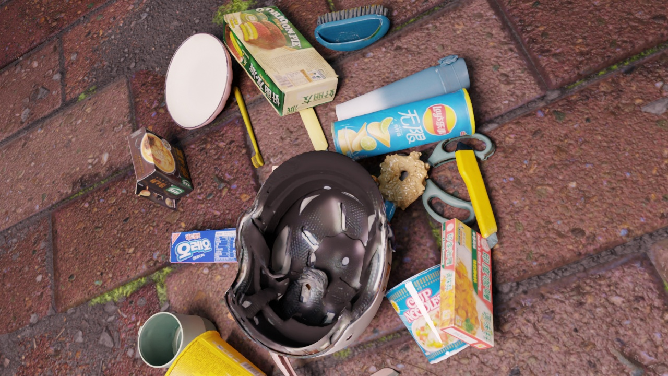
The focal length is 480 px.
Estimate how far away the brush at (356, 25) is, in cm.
87.5
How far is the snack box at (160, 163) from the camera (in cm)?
90.0
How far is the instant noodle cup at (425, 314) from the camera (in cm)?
65.3
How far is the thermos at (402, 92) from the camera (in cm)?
78.6
